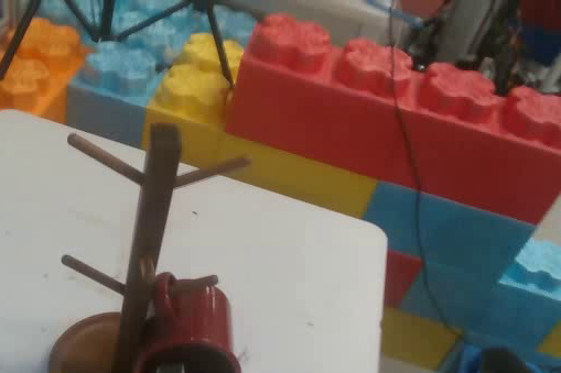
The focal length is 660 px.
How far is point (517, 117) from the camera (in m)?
1.108
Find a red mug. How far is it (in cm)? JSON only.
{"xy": [190, 329], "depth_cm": 58.9}
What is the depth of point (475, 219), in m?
1.221
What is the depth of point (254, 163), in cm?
123.2
